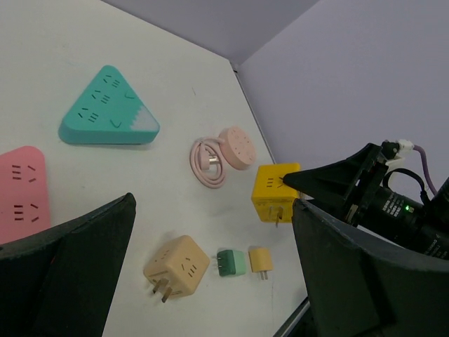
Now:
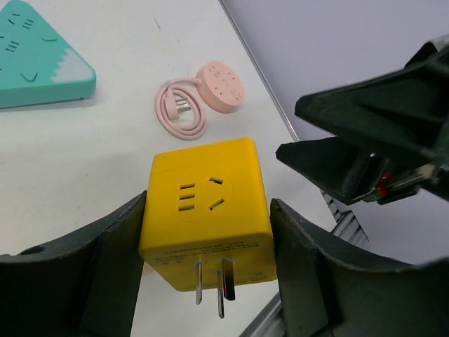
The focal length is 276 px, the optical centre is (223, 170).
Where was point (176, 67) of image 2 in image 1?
[205, 127]
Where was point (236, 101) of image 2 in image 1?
[249, 161]
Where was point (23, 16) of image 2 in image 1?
[113, 77]
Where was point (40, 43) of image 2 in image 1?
[123, 98]
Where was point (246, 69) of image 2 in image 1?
[255, 134]
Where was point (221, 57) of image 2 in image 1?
[237, 122]
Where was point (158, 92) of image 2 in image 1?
[193, 146]
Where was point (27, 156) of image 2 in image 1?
[99, 184]
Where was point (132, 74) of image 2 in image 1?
[175, 129]
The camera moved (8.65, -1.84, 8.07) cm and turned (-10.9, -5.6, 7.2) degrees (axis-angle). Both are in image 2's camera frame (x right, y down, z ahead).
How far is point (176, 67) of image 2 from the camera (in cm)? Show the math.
In image 1: (205, 127)
Lens distortion: small
With the camera's turn undone = (205, 127) rotated by (10.9, 5.6, -7.2) degrees = (223, 72)
Shift in x = 223 − 176 = 47 px
Pixels from centre = 223 − 223 = 0 px
Depth = (focal length × move right − pixels from centre × move ahead) / shift = (276 × 8.65 − 0 × 8.07) / 47 = (2387.4 − 0) / 47 = 2387.4 / 47 = 50.8 cm
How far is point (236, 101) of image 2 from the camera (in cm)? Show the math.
In image 1: (249, 161)
Lens distortion: small
With the camera's turn undone = (249, 161) rotated by (10.9, 5.6, -7.2) degrees = (273, 102)
Shift in x = 273 − 236 = 37 px
Pixels from centre = 273 − 223 = 50 px
Depth = (focal length × move right − pixels from centre × move ahead) / shift = (276 × 8.65 − 50 × 8.07) / 37 = (2387.4 − 403.5) / 37 = 1983.9 / 37 = 53.6 cm
